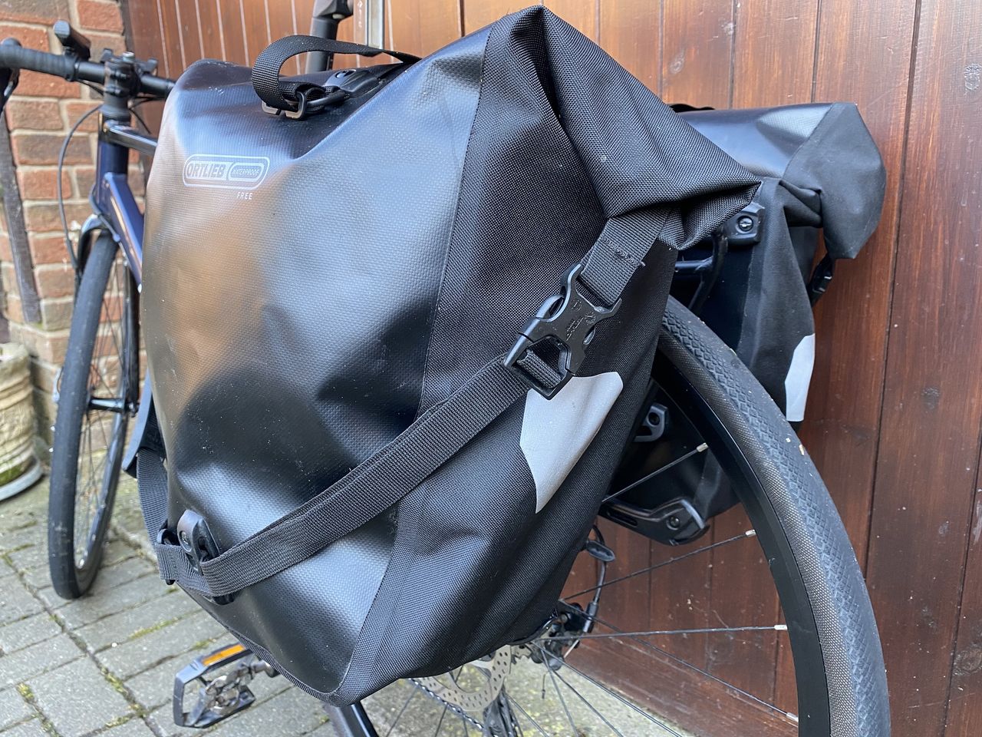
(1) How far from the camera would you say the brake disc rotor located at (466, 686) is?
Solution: 1.04 meters.
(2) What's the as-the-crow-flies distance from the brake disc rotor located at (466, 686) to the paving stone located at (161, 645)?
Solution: 0.60 meters.
